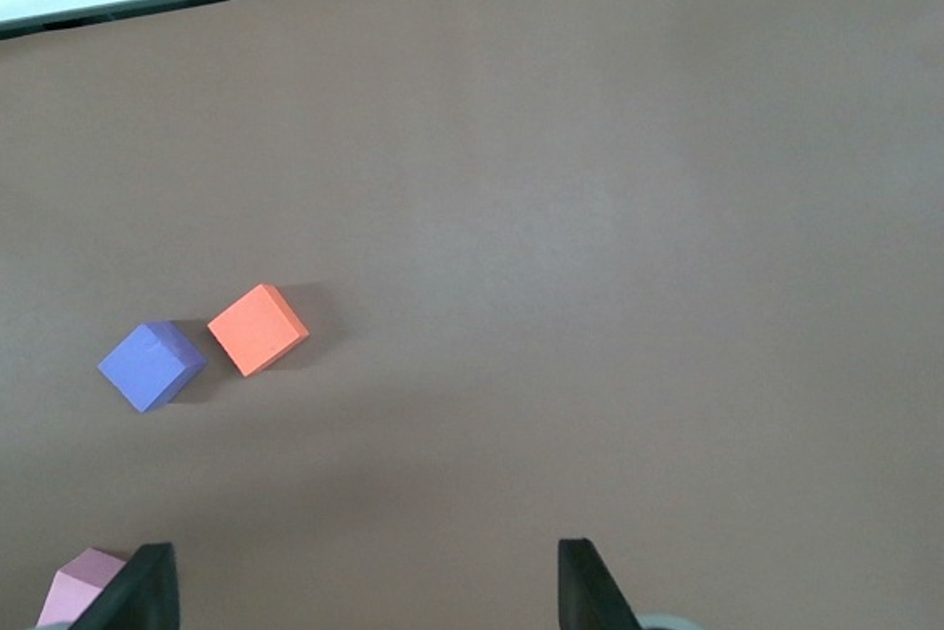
### Sharing only one half of the picture, left or right, which half would mostly leave out the purple block at (149, 367)?
right

### Which edge should a side-to-side scan start from, right or left, if the small orange foam cube at (258, 327) is meant to come after the pink block at (82, 578)?
left

### After turning this image a quarter turn clockwise, is the small orange foam cube at (258, 327) above or below the pink block at (82, 578)?
below

